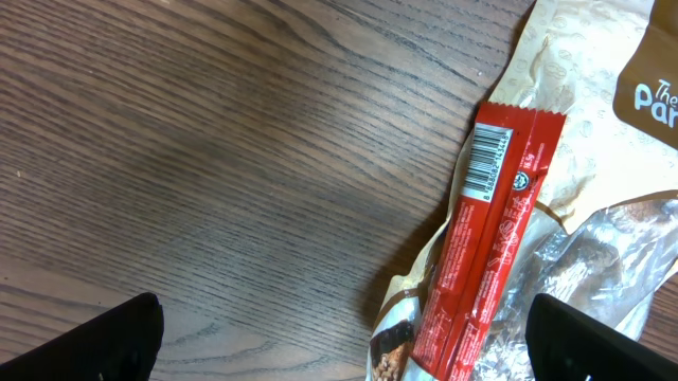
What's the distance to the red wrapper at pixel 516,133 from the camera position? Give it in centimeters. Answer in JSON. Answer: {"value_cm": 14.4}
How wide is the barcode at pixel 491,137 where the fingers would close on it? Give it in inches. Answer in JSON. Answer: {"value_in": 0.5}
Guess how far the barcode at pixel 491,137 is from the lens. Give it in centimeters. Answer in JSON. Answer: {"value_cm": 14.8}
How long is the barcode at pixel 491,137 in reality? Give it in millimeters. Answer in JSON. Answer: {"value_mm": 32}
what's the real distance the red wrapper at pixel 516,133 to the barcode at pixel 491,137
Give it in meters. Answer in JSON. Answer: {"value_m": 0.010}
